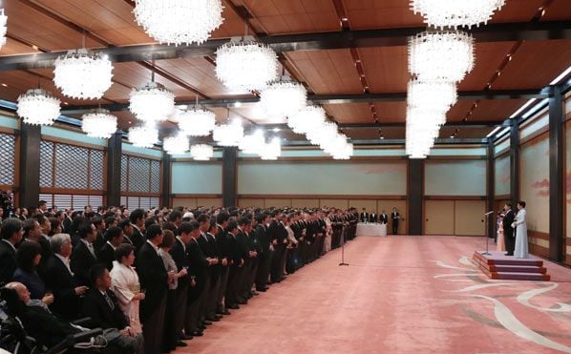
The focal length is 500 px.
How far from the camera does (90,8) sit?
7.10m

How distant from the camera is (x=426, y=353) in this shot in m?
5.36

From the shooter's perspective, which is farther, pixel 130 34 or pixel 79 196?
pixel 79 196

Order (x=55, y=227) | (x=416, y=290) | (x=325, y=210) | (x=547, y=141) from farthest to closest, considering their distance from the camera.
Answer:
(x=325, y=210) → (x=547, y=141) → (x=416, y=290) → (x=55, y=227)

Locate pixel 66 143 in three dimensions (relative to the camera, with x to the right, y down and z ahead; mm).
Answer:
(-8061, -1228, 18282)

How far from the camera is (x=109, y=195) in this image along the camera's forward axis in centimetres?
2063

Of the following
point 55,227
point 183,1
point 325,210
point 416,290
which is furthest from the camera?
point 325,210

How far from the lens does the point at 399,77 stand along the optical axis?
11.6 m

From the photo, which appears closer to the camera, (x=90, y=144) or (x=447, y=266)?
(x=447, y=266)

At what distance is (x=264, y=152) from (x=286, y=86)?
7.66 metres

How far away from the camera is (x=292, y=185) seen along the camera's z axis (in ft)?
86.2

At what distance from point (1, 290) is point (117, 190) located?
18.1 m

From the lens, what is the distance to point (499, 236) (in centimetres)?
1518

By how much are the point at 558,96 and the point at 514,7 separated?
680 cm

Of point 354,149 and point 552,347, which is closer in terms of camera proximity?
point 552,347

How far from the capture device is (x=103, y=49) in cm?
884

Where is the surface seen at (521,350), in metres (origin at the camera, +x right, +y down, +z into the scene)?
(2.55, 1.88, 5.52)

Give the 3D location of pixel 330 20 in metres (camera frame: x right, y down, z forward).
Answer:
(0.69, -2.38, 7.73)

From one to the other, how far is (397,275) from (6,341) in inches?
343

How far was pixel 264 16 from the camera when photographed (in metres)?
7.47

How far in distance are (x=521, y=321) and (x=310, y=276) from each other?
4.67 meters

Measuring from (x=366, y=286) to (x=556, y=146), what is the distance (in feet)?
23.5

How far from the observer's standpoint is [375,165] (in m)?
25.4
